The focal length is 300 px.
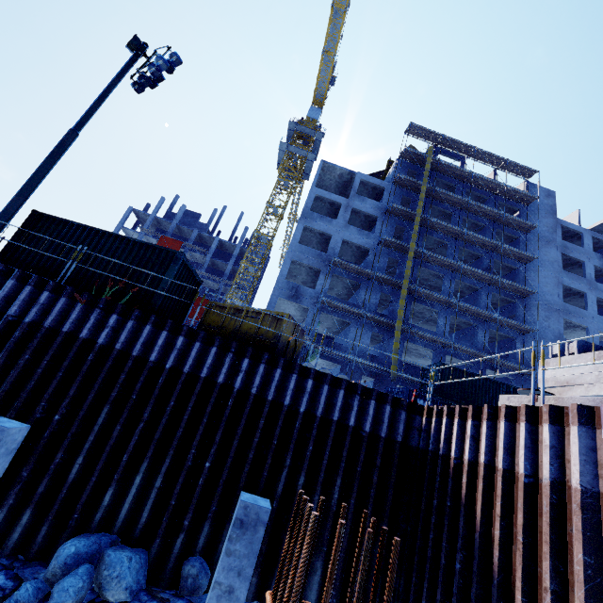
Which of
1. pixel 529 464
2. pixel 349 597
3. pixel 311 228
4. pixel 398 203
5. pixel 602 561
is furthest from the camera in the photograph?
pixel 398 203

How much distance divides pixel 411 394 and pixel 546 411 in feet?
50.8

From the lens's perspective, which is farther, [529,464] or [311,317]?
[311,317]

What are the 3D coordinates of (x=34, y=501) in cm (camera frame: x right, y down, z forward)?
(-626, 469, 706)

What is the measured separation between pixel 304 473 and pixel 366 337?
19.4 m

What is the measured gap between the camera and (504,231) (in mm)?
33344

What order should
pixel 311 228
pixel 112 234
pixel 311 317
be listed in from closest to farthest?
pixel 112 234 < pixel 311 317 < pixel 311 228

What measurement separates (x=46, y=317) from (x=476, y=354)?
2957cm

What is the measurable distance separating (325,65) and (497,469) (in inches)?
2176

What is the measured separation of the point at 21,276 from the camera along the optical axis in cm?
870

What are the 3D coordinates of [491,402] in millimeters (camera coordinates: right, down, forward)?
(13243, 7065, 21031)

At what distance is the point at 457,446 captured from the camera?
24.2 ft

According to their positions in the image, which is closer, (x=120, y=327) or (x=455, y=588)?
(x=455, y=588)

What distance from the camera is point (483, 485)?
6223mm

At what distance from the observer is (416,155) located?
3331 centimetres

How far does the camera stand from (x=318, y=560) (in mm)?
7590

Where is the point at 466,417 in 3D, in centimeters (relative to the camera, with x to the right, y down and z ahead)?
(413, 291, 754)

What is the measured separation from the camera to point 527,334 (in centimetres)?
2942

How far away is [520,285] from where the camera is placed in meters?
29.1

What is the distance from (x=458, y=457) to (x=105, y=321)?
10.1m

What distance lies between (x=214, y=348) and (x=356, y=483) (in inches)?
216

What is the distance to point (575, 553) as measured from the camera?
4.32 meters

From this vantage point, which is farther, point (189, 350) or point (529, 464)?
point (189, 350)
